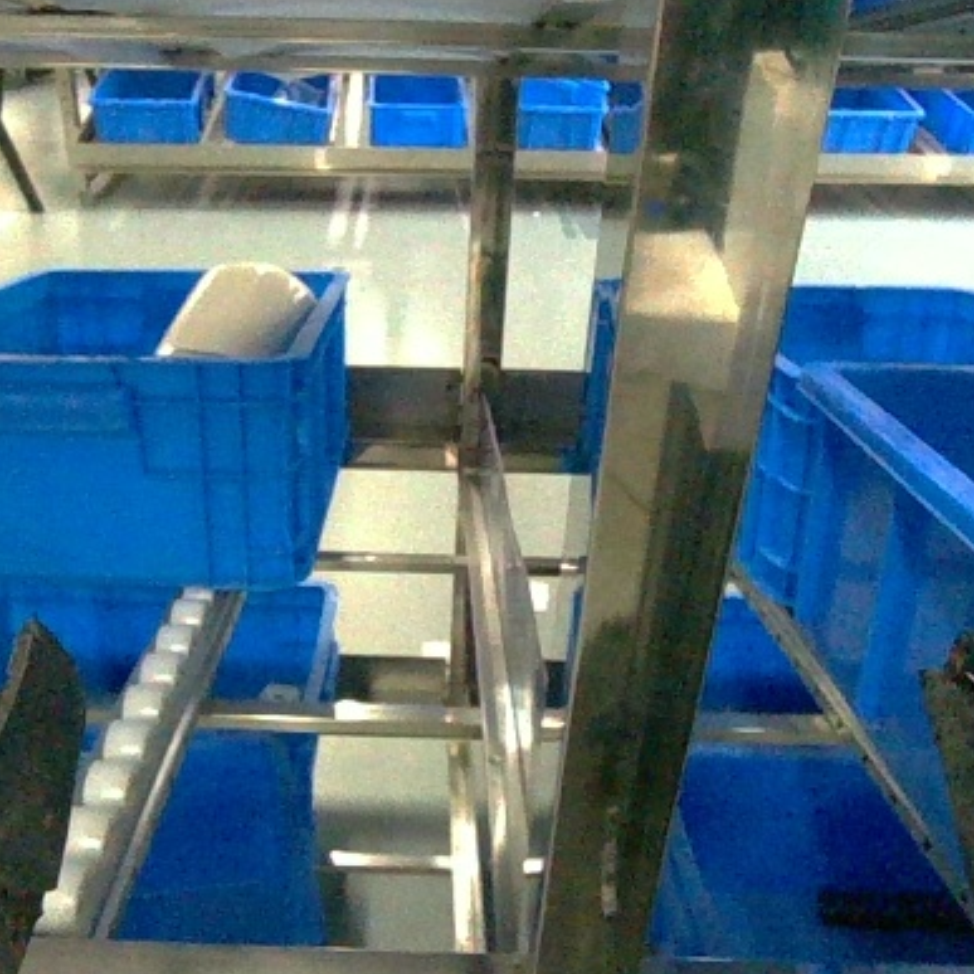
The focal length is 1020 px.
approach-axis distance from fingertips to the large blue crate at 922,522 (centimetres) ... 32.3
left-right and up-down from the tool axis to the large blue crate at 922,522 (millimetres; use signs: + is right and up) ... 230, -202
